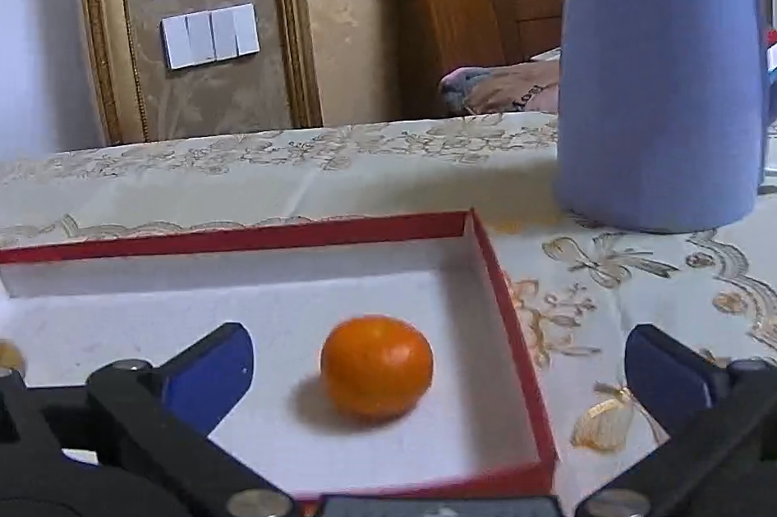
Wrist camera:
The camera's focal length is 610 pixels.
If the lavender-blue kettle and the orange fruit near (x=375, y=363) were lined up directly in front of the lens without changing how far each is from it, which would be at least partly hidden, the lavender-blue kettle or the orange fruit near (x=375, y=363)? The lavender-blue kettle
If the image is turned a quarter turn counterclockwise, does the lavender-blue kettle end up lower or higher than the orange fruit near (x=375, y=363)? Higher
Applying a synthetic depth-of-field filter focused right near the lens, which would lose less detail, the lavender-blue kettle or the orange fruit near (x=375, y=363)? The orange fruit
If the camera panned left, would the lavender-blue kettle's distance from the centre of the view grow? Yes
Suppose a life-size photo of the lavender-blue kettle is scaled to the real-world size of the orange fruit near (x=375, y=363). Does it get enlarged? No
When resizing the outline of the lavender-blue kettle to match the orange fruit near (x=375, y=363), would a scale factor above 1 be an error? Yes
